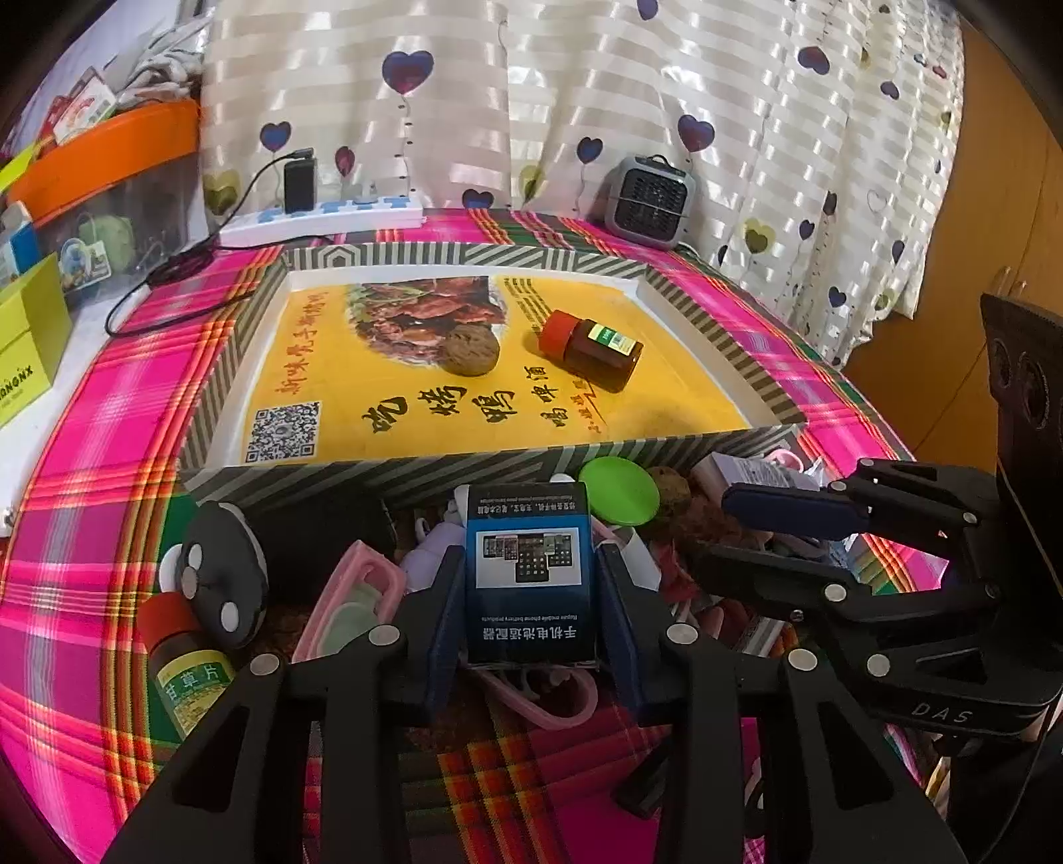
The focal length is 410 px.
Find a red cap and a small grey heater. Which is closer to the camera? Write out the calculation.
Red cap: pixel (559, 328), depth ≈ 22.4 cm
Small grey heater: pixel (651, 196), depth ≈ 48.4 cm
Depths: 22.4 < 48.4
Closer: red cap
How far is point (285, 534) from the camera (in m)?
0.110
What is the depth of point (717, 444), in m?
0.183
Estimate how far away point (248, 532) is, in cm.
9.9
